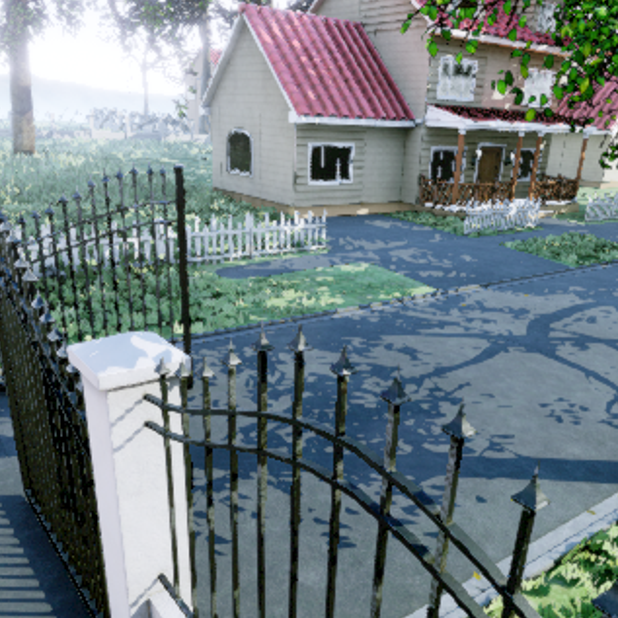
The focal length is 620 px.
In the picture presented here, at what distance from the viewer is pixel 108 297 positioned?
12.4 metres

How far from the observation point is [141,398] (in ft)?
9.46

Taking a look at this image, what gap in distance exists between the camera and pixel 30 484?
5819mm

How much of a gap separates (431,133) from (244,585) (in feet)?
70.4

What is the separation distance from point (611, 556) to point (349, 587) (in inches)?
94.2

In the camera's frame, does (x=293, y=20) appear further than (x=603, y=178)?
No

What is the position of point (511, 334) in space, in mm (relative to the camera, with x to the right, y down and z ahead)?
(3816, 514, 11525)

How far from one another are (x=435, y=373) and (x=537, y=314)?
173 inches

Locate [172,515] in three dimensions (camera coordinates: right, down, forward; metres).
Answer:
(-0.64, 0.98, 2.87)

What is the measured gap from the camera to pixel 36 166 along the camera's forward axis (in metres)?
32.2

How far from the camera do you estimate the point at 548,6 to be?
25919 millimetres

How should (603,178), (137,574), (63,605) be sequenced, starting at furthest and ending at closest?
(603,178) > (63,605) > (137,574)

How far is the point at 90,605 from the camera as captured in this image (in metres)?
4.51

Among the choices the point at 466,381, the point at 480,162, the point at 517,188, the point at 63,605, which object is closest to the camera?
the point at 63,605

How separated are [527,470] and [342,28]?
70.9ft

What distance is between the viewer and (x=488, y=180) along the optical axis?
2654 cm

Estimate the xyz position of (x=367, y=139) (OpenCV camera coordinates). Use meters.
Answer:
(2.18, -5.99, 23.38)

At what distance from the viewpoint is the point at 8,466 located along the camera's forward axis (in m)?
6.65

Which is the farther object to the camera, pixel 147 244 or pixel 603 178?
pixel 603 178

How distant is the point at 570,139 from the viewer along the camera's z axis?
39.8m

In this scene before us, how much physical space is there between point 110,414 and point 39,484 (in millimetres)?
3283

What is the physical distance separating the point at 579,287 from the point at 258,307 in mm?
8137
